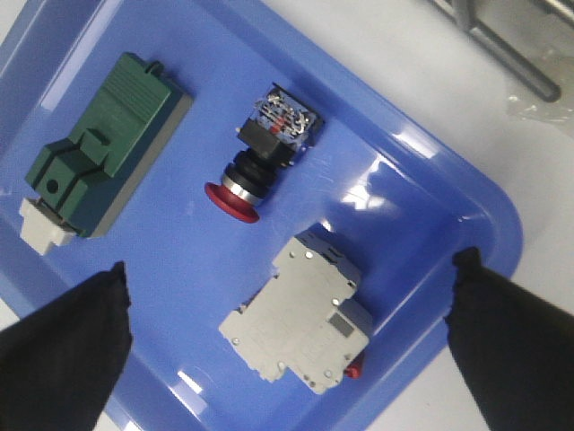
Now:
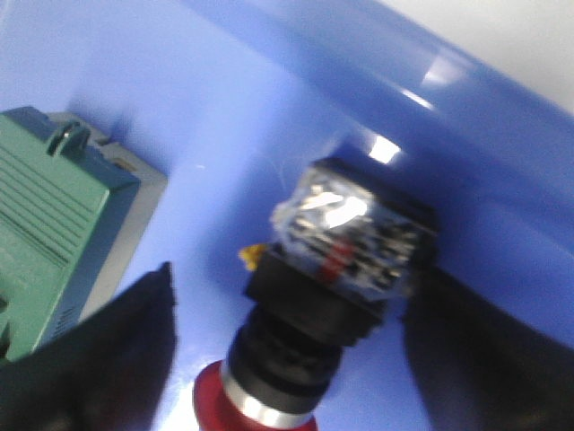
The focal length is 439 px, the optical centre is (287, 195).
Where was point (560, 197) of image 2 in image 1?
[350, 104]
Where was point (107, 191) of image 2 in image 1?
[169, 92]
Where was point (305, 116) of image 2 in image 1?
[264, 74]
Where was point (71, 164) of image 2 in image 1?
[155, 78]
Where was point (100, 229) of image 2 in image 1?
[162, 110]
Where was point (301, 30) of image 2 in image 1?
[263, 31]
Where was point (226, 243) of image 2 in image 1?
[218, 134]
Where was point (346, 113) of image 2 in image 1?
[282, 74]
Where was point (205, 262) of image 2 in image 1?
[206, 144]
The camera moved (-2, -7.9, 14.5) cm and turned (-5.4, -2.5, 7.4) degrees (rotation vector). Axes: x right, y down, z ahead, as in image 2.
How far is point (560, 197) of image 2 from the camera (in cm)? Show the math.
In image 1: (350, 104)
Lens distortion: small
Corrected for the turn = (350, 104) rotated by (5.4, 2.5, -7.4) degrees = (356, 50)
Disparity in x = 356 - 560 = -204 px
Pixels from centre = 356 - 287 = 69 px
Depth = (focal length * move right - pixels from centre * move ahead) / disparity = (439 * (-2) - 69 * 14.5) / (-204) = (-878 - 1000.5) / (-204) = -1878.5 / (-204) = 9.2 cm
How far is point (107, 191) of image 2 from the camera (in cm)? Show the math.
In image 1: (169, 92)
Lens distortion: small
Corrected for the turn = (169, 92) rotated by (5.4, 2.5, -7.4) degrees = (171, 64)
Disparity in y = 64 - 191 = -127 px
Pixels from centre = 64 - 195 = -131 px
Depth = (focal length * move down - pixels from centre * move ahead) / disparity = (439 * (-7.9) - (-131) * 14.5) / (-127) = (-3468.1 - (-1899.5)) / (-127) = -1568.6 / (-127) = 12.4 cm
